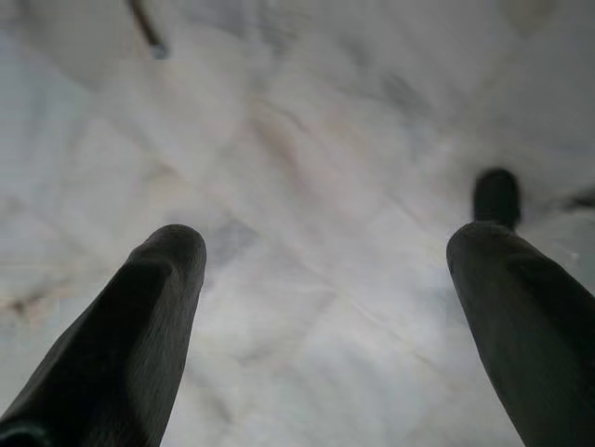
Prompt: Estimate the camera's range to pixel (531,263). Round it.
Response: Approx. 0.08 m

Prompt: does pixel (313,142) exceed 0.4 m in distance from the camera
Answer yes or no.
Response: Yes

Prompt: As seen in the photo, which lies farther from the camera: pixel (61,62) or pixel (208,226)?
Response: Pixel (61,62)

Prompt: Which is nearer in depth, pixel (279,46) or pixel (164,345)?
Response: Pixel (164,345)

